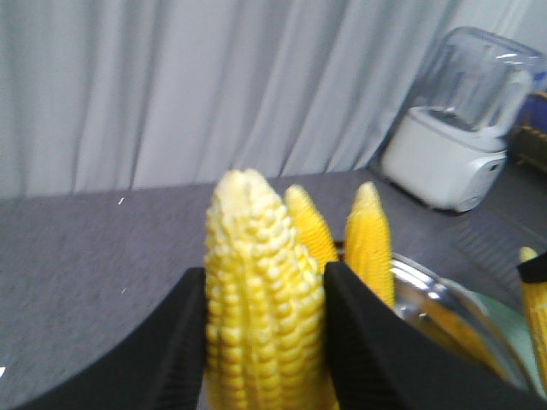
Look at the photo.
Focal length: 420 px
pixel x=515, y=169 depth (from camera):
1373 millimetres
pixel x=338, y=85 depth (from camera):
803 millimetres
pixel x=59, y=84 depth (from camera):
525 millimetres
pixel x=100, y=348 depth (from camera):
419 millimetres
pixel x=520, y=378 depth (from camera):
365 millimetres
